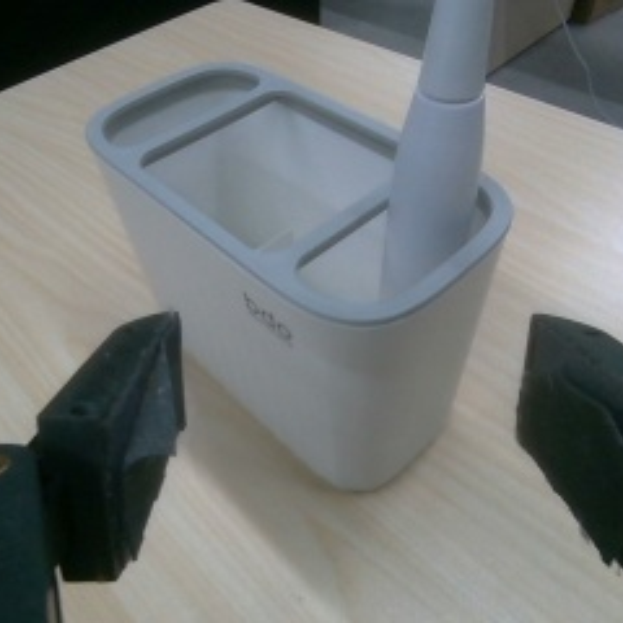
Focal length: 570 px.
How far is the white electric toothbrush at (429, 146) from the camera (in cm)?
14.1
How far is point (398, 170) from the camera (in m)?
0.150
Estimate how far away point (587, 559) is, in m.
0.203
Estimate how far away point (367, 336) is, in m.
0.140
